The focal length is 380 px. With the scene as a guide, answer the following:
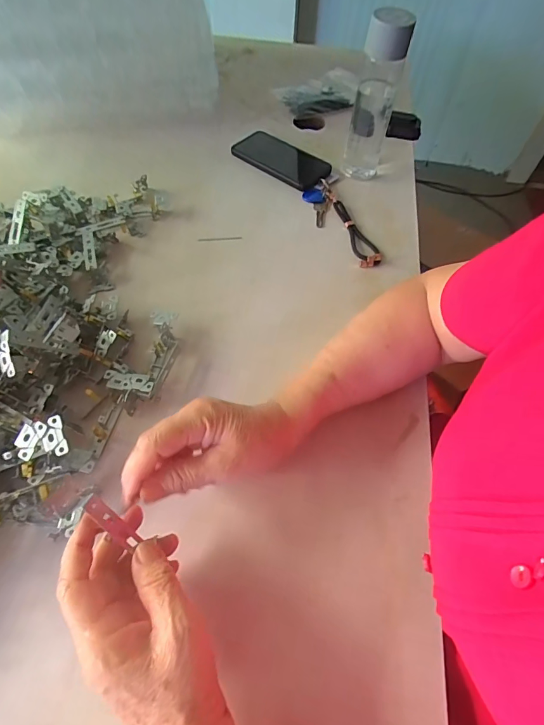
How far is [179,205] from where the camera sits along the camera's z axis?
559 millimetres

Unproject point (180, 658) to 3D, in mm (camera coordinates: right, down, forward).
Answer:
(-54, 174, 222)

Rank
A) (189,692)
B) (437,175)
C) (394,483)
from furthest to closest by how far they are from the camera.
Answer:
(437,175) → (394,483) → (189,692)

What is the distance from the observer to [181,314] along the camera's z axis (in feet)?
1.54

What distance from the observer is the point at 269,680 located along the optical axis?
289 millimetres

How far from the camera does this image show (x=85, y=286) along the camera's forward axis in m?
0.48

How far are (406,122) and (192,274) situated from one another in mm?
516

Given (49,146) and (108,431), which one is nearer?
(108,431)

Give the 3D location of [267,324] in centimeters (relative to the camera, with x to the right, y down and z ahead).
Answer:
(-0.5, -4.7, 47.2)

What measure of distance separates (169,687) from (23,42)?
0.75m

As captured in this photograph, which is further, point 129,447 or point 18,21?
point 18,21

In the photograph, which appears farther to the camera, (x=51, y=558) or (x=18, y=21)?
(x=18, y=21)

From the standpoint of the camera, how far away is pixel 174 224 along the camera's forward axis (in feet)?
1.82

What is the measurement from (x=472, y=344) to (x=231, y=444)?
0.790 ft

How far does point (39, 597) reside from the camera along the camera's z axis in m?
0.32

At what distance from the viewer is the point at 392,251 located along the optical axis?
541mm

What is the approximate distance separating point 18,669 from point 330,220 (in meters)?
0.60

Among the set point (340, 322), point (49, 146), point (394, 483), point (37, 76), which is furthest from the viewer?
point (49, 146)

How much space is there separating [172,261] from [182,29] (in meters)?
0.37

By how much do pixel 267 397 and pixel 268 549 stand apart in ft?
0.48

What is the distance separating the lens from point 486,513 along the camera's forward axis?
0.773 ft

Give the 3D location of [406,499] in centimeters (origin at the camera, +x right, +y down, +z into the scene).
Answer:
(12.9, 13.2, 36.3)

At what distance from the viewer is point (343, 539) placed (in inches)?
13.39
